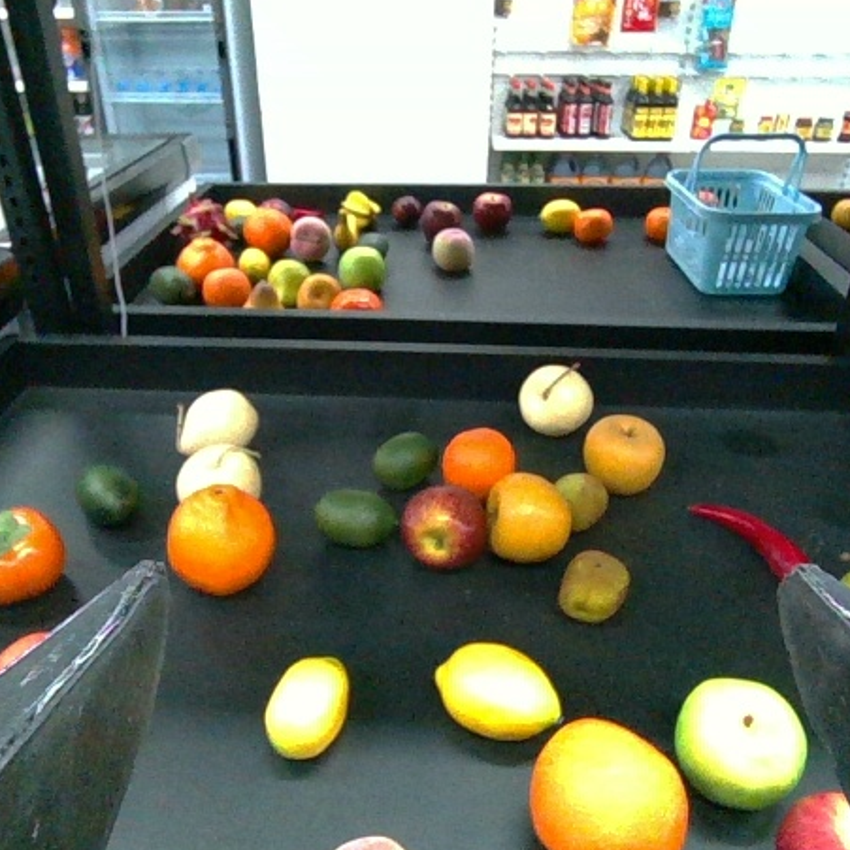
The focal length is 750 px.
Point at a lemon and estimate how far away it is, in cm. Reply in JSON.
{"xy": [496, 688], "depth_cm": 54.9}
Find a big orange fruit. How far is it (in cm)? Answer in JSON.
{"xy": [611, 792], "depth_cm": 44.6}
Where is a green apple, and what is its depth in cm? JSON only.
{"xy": [741, 743], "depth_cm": 49.3}
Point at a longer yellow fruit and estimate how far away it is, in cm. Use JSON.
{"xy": [306, 703], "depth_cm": 54.2}
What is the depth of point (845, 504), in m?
0.807
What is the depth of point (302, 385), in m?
1.003
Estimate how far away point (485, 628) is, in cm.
65.3
